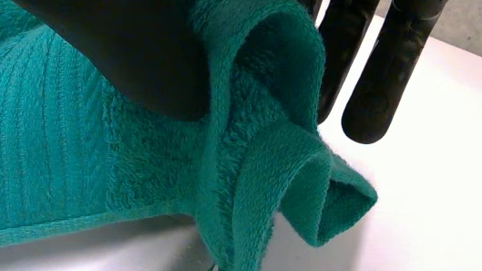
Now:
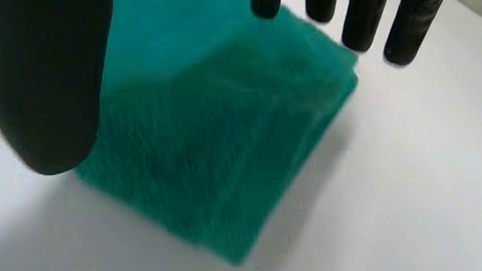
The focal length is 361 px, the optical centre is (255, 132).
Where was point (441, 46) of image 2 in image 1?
out of view
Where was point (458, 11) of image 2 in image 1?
out of view
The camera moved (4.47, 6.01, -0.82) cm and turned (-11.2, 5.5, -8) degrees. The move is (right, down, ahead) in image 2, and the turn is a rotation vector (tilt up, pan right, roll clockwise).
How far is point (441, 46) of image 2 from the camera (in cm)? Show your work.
Same point in image 1: out of view, so can't triangulate
Estimated depth ≈ 39.2 cm
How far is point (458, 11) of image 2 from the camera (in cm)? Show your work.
Same point in image 1: out of view, so can't triangulate
Estimated depth ≈ 52.1 cm
